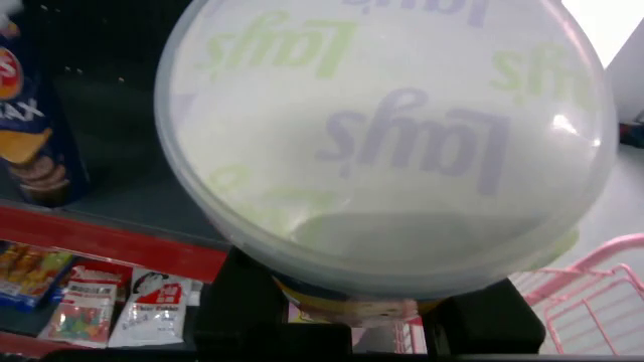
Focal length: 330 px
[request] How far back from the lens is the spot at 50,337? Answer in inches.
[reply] 25.1 inches.
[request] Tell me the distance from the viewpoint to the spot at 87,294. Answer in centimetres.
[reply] 67.2 centimetres.
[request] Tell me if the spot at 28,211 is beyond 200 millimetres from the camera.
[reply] Yep.
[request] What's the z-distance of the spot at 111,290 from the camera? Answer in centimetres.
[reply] 67.9 centimetres.
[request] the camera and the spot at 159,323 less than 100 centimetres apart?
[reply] Yep.
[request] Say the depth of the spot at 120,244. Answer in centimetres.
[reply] 35.4 centimetres.
